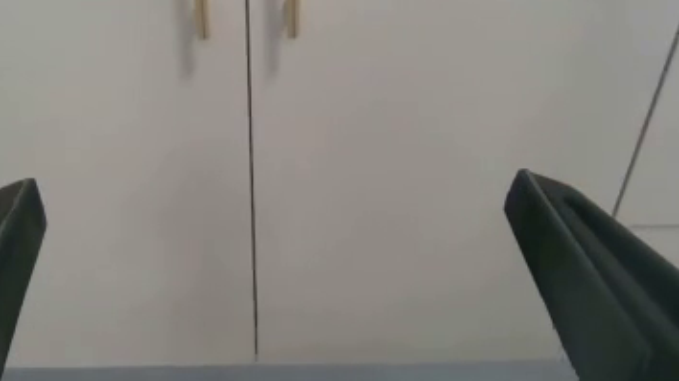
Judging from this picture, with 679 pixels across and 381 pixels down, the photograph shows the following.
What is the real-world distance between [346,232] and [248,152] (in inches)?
5.87

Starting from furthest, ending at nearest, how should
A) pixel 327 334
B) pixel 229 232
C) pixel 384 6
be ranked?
pixel 327 334 > pixel 229 232 > pixel 384 6

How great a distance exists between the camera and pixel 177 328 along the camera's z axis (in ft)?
2.460

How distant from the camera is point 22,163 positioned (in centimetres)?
60.8

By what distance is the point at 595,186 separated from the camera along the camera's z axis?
2.386ft

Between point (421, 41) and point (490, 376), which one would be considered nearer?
point (421, 41)

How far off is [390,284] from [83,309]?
1.214 ft

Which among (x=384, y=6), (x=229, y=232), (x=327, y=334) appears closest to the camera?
(x=384, y=6)

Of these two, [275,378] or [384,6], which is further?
[275,378]

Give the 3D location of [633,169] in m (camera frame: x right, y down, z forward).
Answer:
(0.304, -0.020, 0.720)

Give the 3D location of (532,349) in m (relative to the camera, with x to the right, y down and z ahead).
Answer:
(0.242, 0.206, 0.846)

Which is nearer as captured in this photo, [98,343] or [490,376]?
[98,343]

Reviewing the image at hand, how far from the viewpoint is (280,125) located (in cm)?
63.1

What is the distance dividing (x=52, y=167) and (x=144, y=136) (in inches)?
4.14

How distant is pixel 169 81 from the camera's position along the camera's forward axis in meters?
0.589

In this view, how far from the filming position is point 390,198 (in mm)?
694

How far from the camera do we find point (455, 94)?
642mm

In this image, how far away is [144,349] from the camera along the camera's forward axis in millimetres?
761

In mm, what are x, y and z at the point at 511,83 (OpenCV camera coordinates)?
(161, -102, 645)

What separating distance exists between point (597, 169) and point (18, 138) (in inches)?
23.70

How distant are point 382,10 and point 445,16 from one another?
0.192ft

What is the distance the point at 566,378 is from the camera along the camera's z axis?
956 millimetres

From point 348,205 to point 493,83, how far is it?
0.189m
